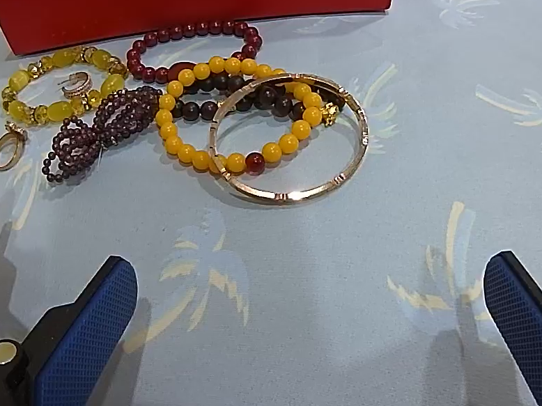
Question: To reach where the light blue cloth near (x=314, y=400) sits, must the gold cuff near (x=334, y=89) move closer to the camera or farther from the camera?
A) farther
B) closer
Answer: B

Question: Is the 4 cm finger gap too small to fit the gold cuff near (x=334, y=89)?
A) No
B) Yes
Answer: B

Question: The gold cuff near (x=334, y=89) is the goal: which vertical direction on screen gets the light blue cloth near (x=314, y=400) there?
A) down
B) up
Answer: B

